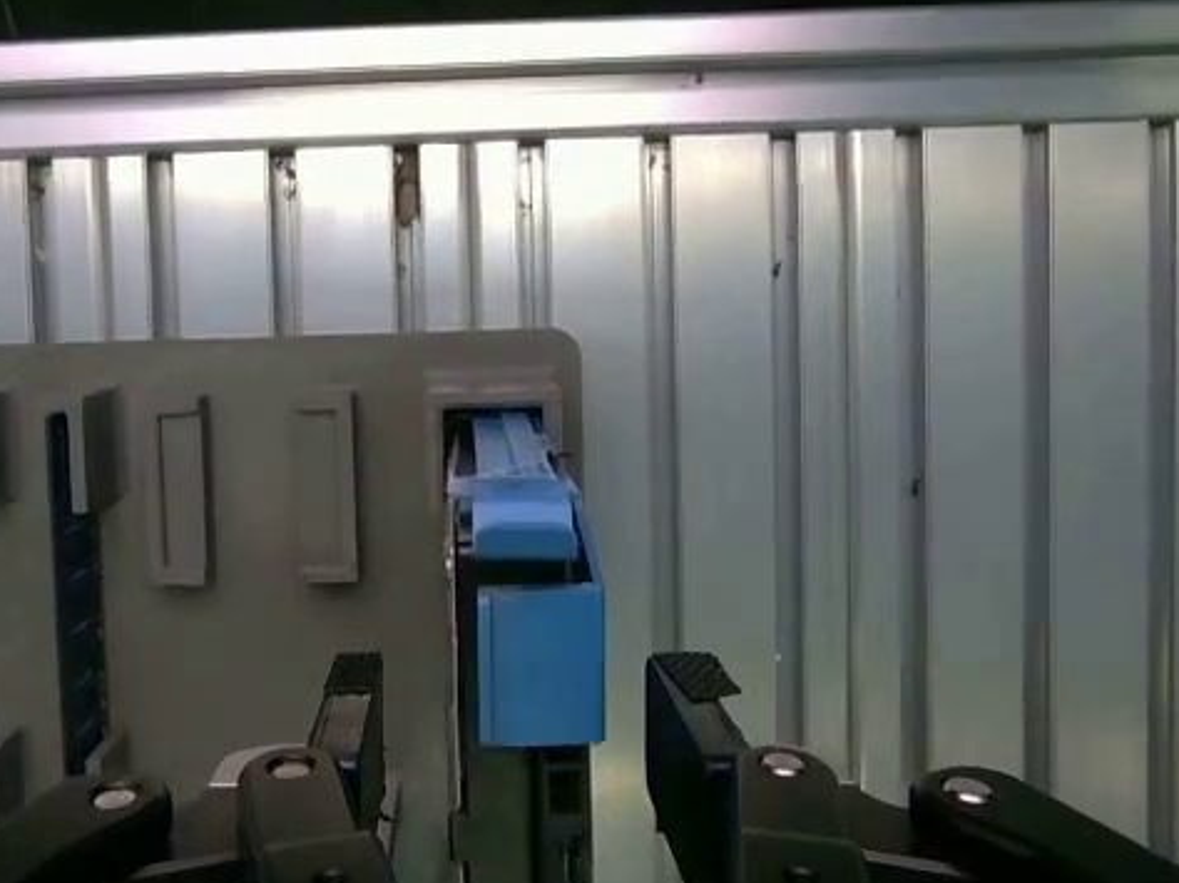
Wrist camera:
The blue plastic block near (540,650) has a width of 0.8 in.
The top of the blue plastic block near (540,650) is 6.3 in above the table.
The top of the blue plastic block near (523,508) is 6.5 in above the table.
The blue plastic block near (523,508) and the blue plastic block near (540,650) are 0.9 in apart.
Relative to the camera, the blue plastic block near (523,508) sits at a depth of 6.2 in.
